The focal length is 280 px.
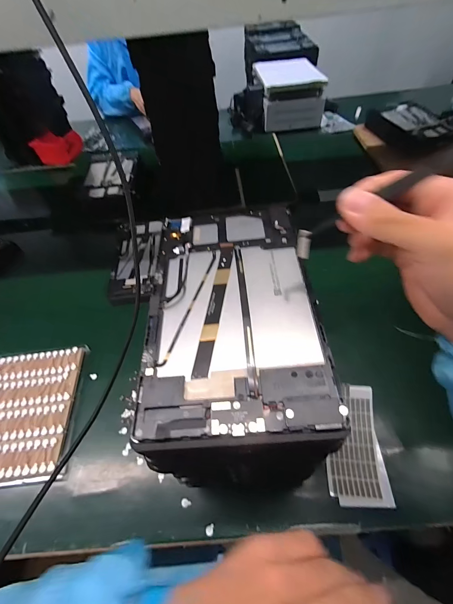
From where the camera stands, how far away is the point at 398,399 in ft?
1.368

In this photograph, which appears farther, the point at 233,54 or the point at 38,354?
the point at 233,54

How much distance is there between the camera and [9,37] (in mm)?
264

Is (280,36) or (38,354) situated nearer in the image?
(38,354)

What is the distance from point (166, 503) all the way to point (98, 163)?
0.899 m

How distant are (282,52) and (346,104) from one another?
354 mm

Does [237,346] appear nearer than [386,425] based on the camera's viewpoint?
Yes

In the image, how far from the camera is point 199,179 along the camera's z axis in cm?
71.9

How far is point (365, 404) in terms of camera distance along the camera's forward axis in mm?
411

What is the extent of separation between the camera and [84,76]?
3.775ft

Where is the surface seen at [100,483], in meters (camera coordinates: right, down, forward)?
(-0.185, 0.265, 0.405)

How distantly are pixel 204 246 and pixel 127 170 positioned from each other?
2.248 ft

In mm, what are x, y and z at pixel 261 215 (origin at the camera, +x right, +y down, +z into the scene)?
(41, -100, 320)

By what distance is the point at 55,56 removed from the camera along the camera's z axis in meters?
1.002

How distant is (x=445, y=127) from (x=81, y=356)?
3.779 feet

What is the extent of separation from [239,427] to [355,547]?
1.110 metres

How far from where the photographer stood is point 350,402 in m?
0.415

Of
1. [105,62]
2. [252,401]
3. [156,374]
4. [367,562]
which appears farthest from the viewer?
[105,62]

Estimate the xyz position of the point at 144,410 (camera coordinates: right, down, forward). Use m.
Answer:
(-0.059, 0.078, 0.199)

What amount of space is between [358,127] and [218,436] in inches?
44.90

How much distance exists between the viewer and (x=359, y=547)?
911 millimetres

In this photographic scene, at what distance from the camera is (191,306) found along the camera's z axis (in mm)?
253

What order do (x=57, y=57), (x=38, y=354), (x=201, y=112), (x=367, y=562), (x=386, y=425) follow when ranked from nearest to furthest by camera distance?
(x=386, y=425), (x=38, y=354), (x=201, y=112), (x=367, y=562), (x=57, y=57)
